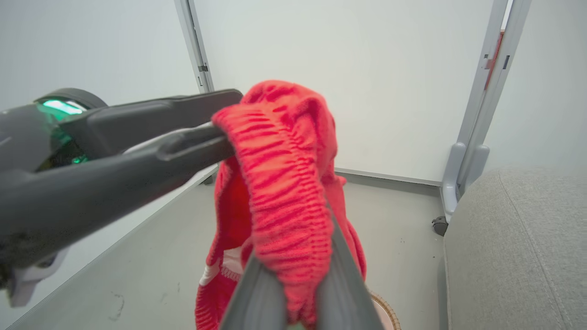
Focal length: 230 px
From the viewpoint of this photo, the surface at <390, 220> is 75.7 cm away.
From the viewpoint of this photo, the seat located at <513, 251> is 28.3 cm away.
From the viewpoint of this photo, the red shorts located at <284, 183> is 6.7 cm away.
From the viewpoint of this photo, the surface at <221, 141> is 8.4 cm away.
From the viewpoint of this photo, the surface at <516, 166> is 41.1 cm away.
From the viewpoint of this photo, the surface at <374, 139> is 82.0 cm away.
